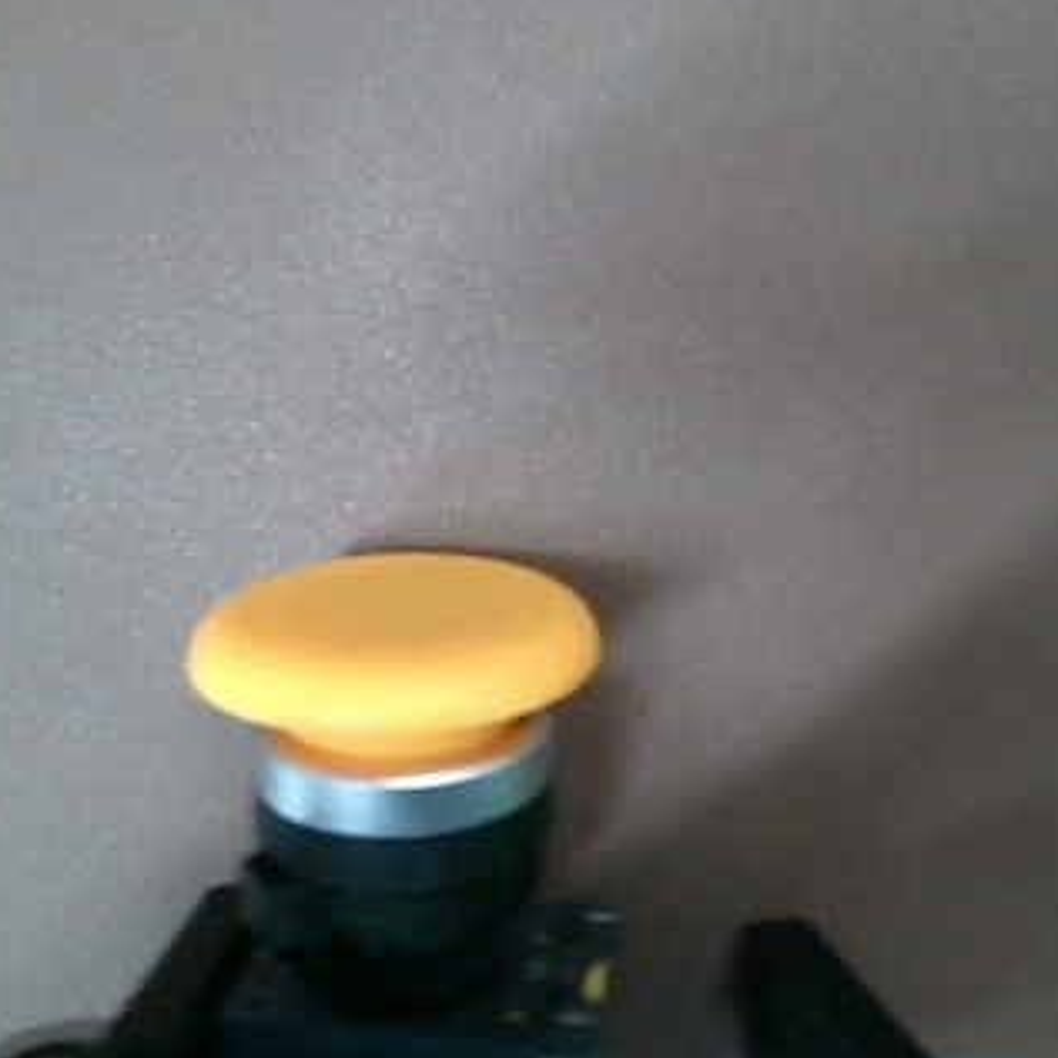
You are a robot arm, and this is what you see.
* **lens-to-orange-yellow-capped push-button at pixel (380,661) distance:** 12.4 cm
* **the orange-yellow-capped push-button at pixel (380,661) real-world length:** 4.0 cm
